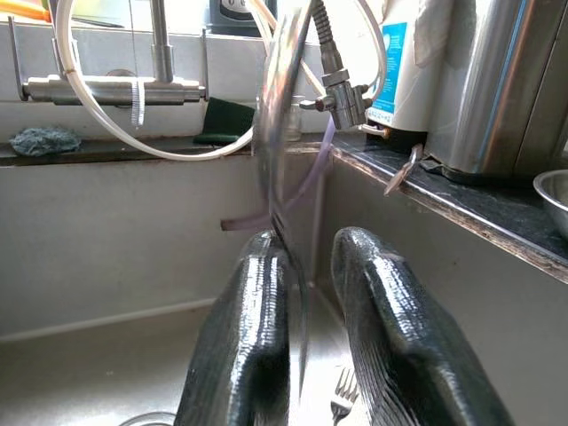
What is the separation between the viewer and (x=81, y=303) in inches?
17.85

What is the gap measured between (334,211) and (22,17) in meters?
0.415

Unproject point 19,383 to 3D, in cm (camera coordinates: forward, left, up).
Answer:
(39.3, 29.8, -19.3)

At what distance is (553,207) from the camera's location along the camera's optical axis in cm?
23.3

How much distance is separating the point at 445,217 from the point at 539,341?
0.364 feet

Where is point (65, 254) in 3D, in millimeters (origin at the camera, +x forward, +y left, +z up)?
(424, 268, -52)

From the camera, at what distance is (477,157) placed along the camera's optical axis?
34.0 centimetres

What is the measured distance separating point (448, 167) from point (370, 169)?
0.082m

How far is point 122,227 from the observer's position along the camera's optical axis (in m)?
0.437

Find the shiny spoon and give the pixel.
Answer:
[280,115]

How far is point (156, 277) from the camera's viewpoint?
47.6cm

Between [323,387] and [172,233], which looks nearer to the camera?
[323,387]

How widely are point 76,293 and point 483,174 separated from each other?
0.491 m

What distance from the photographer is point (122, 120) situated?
0.412 m

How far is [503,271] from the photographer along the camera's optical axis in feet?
0.836

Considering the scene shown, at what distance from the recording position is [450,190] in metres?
0.333

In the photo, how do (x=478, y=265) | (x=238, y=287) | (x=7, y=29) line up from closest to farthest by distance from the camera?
(x=238, y=287) → (x=478, y=265) → (x=7, y=29)

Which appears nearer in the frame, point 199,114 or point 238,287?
point 238,287
